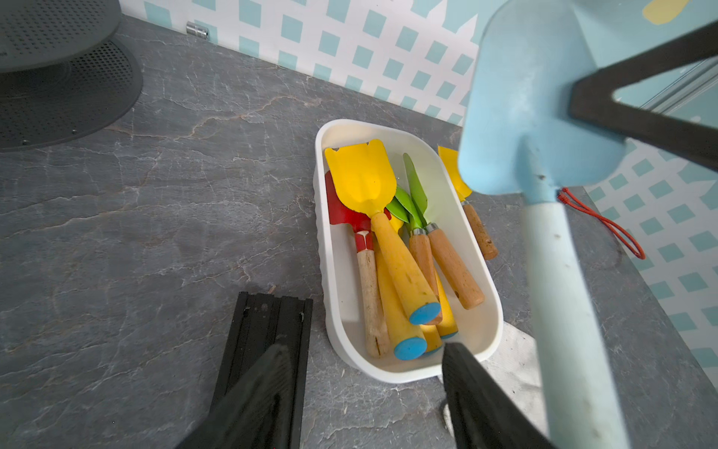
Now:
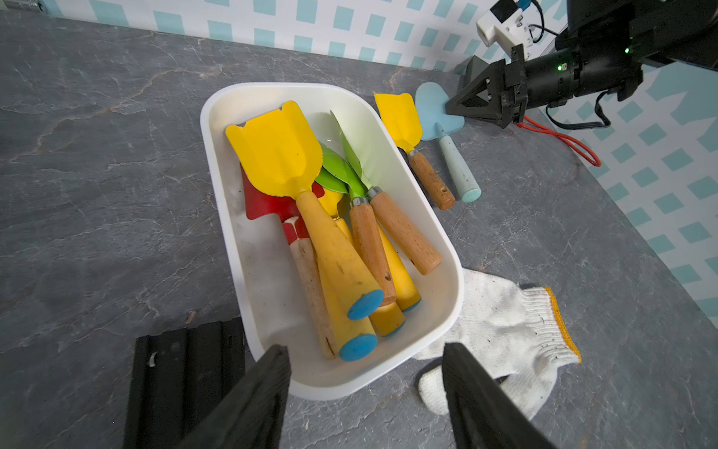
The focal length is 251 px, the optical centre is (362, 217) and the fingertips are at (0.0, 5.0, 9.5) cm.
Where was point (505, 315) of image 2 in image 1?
[532, 374]
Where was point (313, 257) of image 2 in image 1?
[376, 267]
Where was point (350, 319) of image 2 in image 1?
[409, 322]
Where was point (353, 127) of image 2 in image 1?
[422, 170]
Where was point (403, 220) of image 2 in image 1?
[454, 256]
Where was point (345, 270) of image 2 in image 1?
[413, 281]
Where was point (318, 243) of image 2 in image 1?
[388, 255]
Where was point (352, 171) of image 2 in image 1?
[414, 205]
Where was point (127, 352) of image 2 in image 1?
[225, 302]
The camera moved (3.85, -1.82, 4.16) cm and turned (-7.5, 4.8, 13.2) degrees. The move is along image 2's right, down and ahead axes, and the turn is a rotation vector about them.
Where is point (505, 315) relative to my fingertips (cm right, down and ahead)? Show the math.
Match in image 1: (532, 374)
Lens distortion: small, but non-square pixels can throw off triangulation
Depth by eye ≈ 26.7 cm
Right of the camera ≈ 15.2 cm
Down from the camera ≈ 9.8 cm
From the fingertips = (right, down, depth) - fingertips = (15.2, 9.8, 26.7) - (0.0, 5.0, 9.5) = (15.2, 4.8, 17.2) cm
Is that point where the fingertips would close? no
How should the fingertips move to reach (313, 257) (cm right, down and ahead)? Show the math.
Match in image 1: (376, 267)
Lens distortion: small
With the camera's turn undone = (376, 267) rotated by (7.5, -4.8, -13.2) degrees = (362, 232)
Parallax in x = 362 - 313 = 49 px
Pixels from centre = 362 - 362 = 0 px
Depth = (focal length * move right - pixels from centre * move ahead) / parallax = (251 * 3.85 - 0 * 4.16) / 49 = (966.35 - 0) / 49 = 966.35 / 49 = 19.7 cm
Right of the camera ≈ -3.8 cm
Down from the camera ≈ 2.9 cm
From the fingertips = (right, down, depth) - fingertips = (-3.8, 2.9, 19.7) - (0.0, 5.0, 9.5) = (-3.8, -2.1, 10.2) cm
Is that point where the fingertips would close? no
